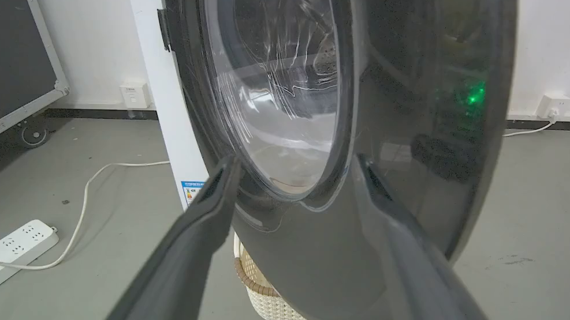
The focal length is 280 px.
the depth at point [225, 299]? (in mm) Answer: 573 mm.
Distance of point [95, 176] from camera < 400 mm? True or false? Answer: False.
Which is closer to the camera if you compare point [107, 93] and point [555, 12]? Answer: Point [555, 12].
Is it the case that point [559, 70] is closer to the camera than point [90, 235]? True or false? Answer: False.
